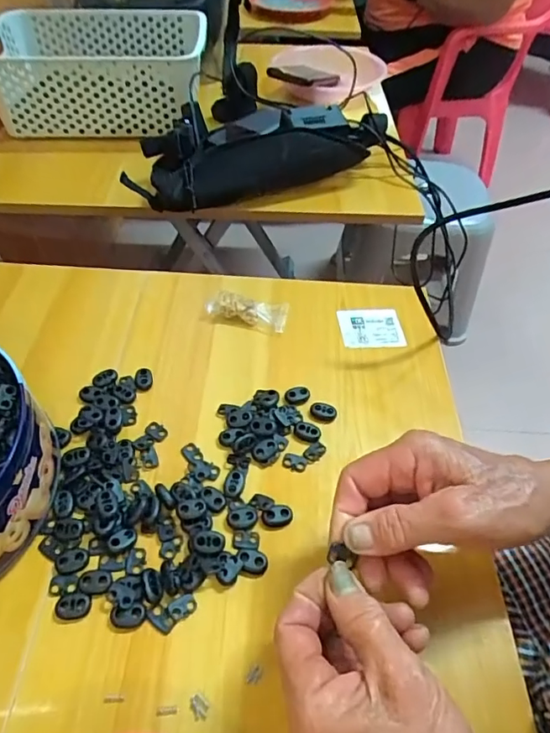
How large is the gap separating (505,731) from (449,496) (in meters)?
0.154

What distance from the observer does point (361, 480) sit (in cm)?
29.1

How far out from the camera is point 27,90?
0.627 metres

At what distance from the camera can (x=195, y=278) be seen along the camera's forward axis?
511mm

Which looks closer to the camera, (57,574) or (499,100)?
(57,574)

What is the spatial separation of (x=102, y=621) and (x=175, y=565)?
0.055 meters

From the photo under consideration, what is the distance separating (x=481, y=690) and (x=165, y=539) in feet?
0.711

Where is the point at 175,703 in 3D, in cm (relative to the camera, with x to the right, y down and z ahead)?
(-5.7, 19.3, 29.0)

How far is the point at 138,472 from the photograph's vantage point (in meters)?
0.375

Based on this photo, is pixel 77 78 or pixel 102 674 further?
pixel 77 78

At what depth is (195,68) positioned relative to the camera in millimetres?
637

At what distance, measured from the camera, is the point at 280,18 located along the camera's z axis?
3.274ft

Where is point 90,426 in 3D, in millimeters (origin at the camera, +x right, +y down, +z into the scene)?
(-145, 47, 385)

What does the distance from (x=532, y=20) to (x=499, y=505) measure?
1307 millimetres

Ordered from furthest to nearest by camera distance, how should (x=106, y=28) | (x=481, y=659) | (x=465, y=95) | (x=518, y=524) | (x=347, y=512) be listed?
(x=465, y=95) → (x=106, y=28) → (x=481, y=659) → (x=347, y=512) → (x=518, y=524)

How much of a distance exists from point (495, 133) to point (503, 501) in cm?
140.2

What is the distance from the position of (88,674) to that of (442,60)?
131.7 cm

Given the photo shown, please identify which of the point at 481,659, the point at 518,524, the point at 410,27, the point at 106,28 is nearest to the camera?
the point at 518,524

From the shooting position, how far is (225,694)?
0.293 meters

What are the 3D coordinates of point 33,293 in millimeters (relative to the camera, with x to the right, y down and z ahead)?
(-248, -74, 495)

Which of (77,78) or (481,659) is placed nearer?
(481,659)

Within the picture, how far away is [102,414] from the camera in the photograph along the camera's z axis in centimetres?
39.1

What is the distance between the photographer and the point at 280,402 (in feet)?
1.392
